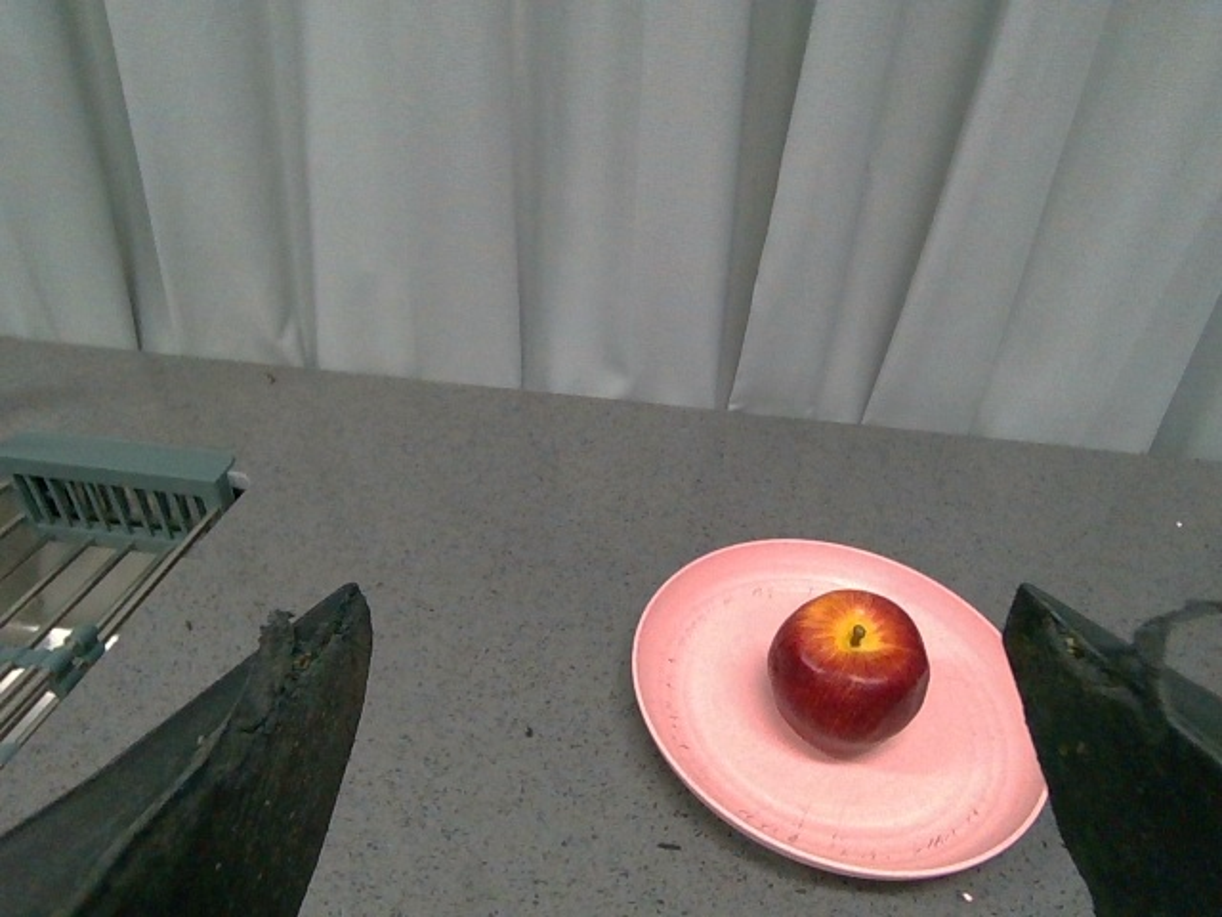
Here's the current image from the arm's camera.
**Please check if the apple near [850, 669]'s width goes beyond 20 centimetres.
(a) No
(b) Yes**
(a) No

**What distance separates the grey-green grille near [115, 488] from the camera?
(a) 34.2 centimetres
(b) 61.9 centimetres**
(b) 61.9 centimetres

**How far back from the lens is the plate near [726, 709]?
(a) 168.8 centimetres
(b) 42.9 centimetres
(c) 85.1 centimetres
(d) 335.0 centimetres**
(b) 42.9 centimetres

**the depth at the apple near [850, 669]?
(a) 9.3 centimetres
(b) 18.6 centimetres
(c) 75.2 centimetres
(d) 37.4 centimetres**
(d) 37.4 centimetres

